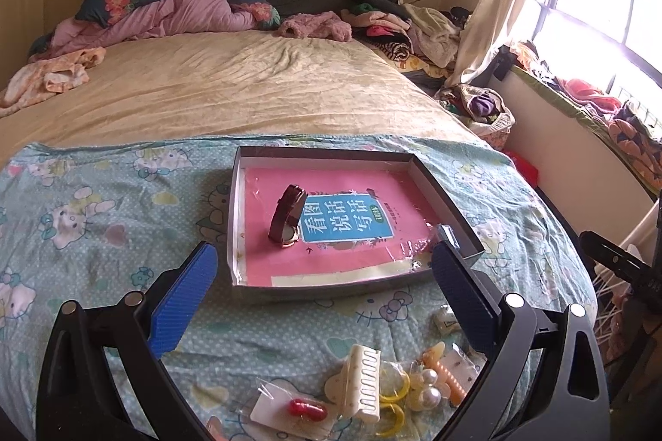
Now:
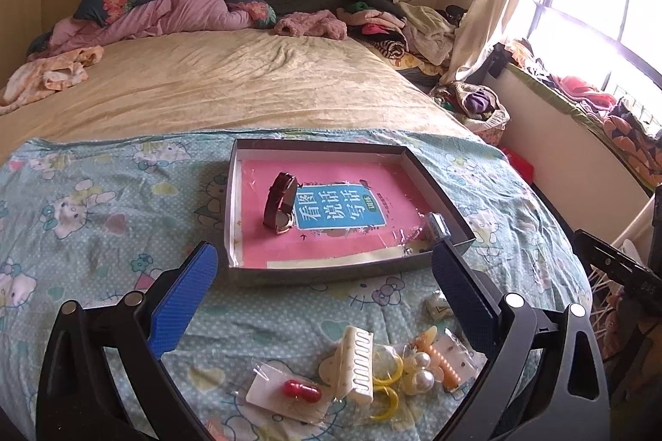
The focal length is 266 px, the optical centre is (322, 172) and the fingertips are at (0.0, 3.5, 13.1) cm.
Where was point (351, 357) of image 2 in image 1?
[358, 377]
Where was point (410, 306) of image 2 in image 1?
[417, 321]
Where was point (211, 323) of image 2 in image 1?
[214, 341]
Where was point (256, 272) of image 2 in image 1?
[260, 289]
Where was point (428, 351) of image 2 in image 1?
[435, 367]
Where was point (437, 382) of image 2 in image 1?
[444, 398]
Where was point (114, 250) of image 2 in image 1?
[114, 262]
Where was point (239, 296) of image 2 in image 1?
[242, 313]
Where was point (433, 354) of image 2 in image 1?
[440, 370]
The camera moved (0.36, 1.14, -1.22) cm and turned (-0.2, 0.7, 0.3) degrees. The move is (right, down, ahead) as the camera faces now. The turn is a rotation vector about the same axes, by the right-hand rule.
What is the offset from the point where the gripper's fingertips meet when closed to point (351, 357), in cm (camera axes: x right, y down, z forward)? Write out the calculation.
In image 1: (358, 377)
Lens distortion: too large to triangulate
Estimated depth ≈ 17.5 cm
Right of the camera ≈ 2.3 cm
Down from the camera ≈ 15.0 cm
From the fingertips = (right, down, depth) - fingertips = (2.3, 15.0, 17.5) - (0.0, 3.5, 13.1) = (2.3, 11.5, 4.4) cm
Is that point where the fingertips would close? no
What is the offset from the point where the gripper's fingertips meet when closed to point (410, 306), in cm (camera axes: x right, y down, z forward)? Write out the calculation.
In image 1: (417, 321)
Lens distortion: too large to triangulate
Estimated depth ≈ 25.4 cm
Right of the camera ≈ 9.7 cm
Down from the camera ≈ 14.8 cm
From the fingertips = (right, down, depth) - fingertips = (9.7, 14.8, 25.4) - (0.0, 3.5, 13.1) = (9.7, 11.3, 12.3) cm
Is that point where the fingertips would close? no
